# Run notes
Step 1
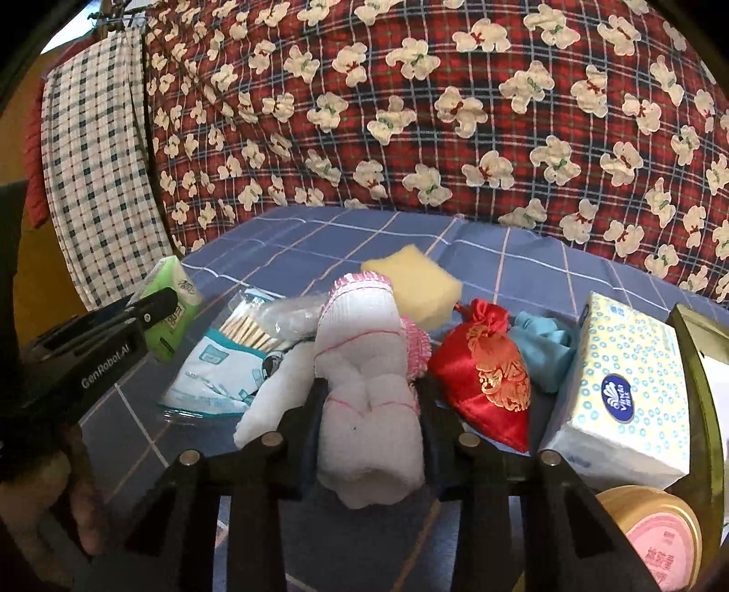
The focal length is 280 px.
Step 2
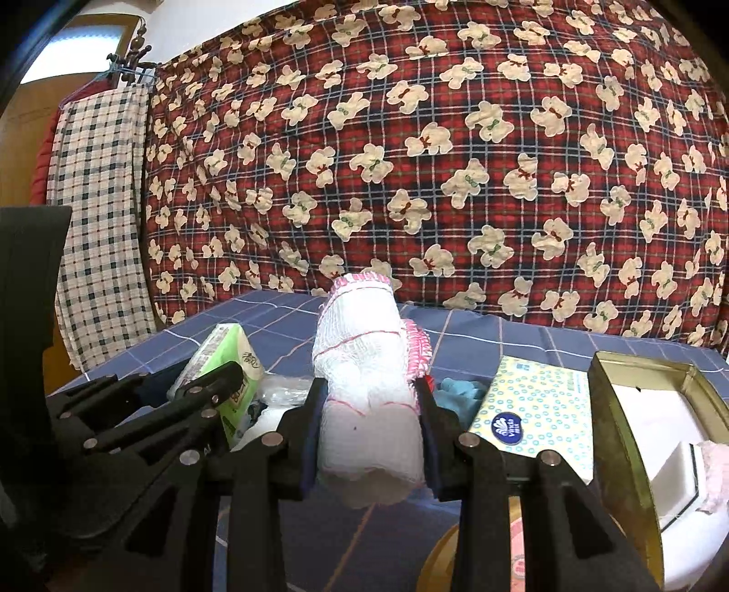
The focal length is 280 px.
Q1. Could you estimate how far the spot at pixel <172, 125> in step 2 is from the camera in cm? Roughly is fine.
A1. Approximately 52 cm.

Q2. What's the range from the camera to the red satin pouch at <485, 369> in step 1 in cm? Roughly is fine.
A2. Estimated at 14 cm.

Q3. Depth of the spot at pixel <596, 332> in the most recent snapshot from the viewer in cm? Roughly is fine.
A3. The camera is 39 cm from the spot at pixel <596, 332> in the most recent snapshot.

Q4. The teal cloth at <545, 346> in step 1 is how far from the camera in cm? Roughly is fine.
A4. I'd say 16 cm.

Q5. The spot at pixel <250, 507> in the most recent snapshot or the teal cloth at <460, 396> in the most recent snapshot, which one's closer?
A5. Pretty sure it's the spot at pixel <250, 507> in the most recent snapshot.

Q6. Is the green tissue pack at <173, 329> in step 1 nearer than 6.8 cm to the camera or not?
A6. no

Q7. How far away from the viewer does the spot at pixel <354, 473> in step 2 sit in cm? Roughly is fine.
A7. 8 cm from the camera.

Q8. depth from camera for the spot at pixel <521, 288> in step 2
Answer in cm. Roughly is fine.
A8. Maybe 43 cm.

